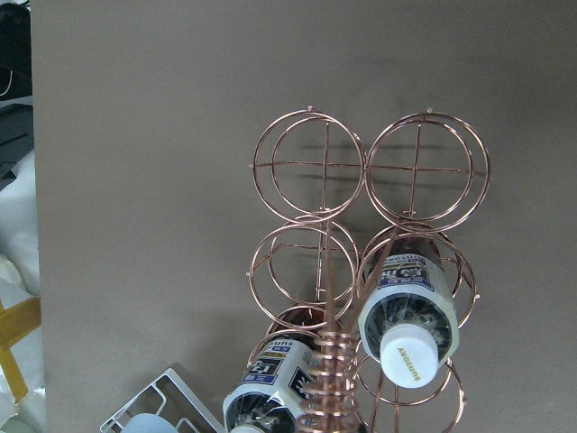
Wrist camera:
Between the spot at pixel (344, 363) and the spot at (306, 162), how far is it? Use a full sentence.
In the real scene, the spot at (306, 162) and the spot at pixel (344, 363) are separated by 248 millimetres, point to point.

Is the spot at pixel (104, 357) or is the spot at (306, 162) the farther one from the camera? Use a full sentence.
From the camera's viewpoint, the farther of the spot at pixel (104, 357) and the spot at (306, 162) is the spot at pixel (104, 357).

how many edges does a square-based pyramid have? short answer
8 edges

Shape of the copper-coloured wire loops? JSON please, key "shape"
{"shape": "circle"}

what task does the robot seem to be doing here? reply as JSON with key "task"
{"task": "placing bottles in or removing them from a copper wire rack"}

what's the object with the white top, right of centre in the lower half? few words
a bottle with a white cap

